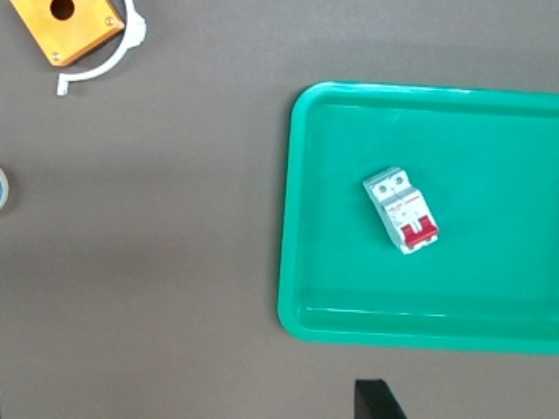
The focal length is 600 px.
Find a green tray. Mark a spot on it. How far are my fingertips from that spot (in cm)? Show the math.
Where the fingertips would meet: at (177, 393), depth ≈ 16.4 cm
Green tray: at (519, 175), depth ≈ 60.8 cm
Ahead = object depth − fingertip depth = 60.8 − 16.4 = 44.4 cm
Right of the fingertips ≈ 31.7 cm
Down from the fingertips ≈ -5.8 cm
Distance = √(ahead² + right² + down²) = √(44.4² + 31.7² + (-5.8)²) = 54.9 cm
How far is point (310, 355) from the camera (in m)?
0.644
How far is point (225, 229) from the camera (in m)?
0.623
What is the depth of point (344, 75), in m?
0.596
